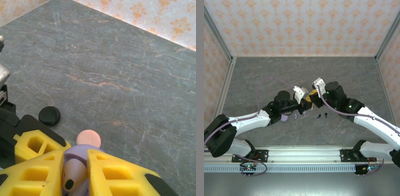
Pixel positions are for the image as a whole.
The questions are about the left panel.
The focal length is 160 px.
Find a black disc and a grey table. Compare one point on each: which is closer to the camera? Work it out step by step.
Black disc: pixel (49, 115), depth ≈ 35.0 cm
Grey table: pixel (127, 61), depth ≈ 45.8 cm
Compare the depths: 35.0 < 45.8
Closer: black disc
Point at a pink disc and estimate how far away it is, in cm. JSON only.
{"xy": [89, 139], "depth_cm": 31.6}
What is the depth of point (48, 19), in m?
0.604
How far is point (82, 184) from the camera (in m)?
0.087
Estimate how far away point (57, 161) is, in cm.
7.5
